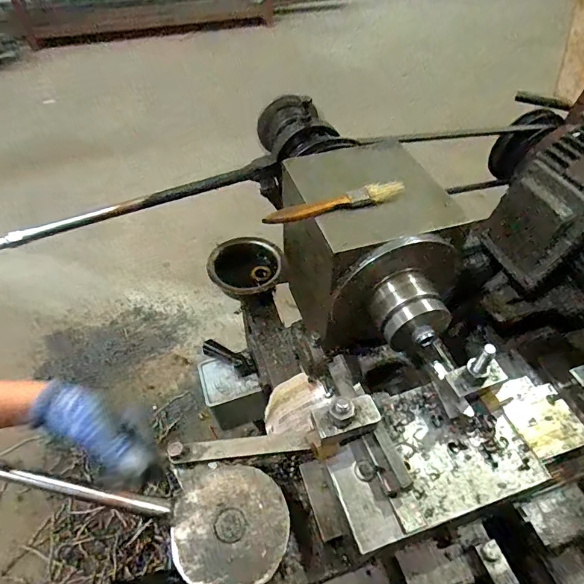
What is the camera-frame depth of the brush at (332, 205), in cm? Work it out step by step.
Edges: (264, 217), (404, 187)
Actual span parallel to the image plane: about 14.8 cm
Span in the image = sqrt((404 - 264)^2 + (217 - 187)^2) = 143 px
Focal length: about 420 px
Depth = focal length * actual span / span in the image = 420 * 14.8 / 143 = 43.5 cm
